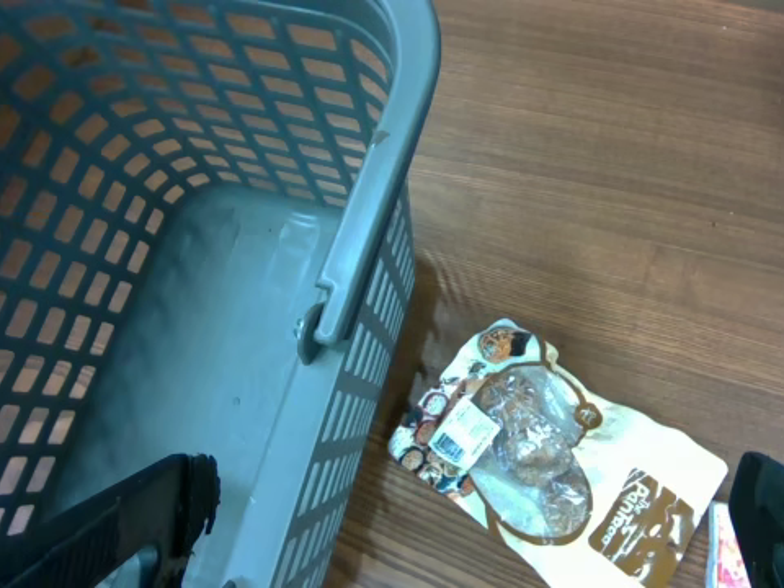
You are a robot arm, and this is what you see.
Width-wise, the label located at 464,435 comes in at 4.0 centimeters.
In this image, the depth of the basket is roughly 40.9 centimeters.
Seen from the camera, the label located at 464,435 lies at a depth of 41.8 centimeters.
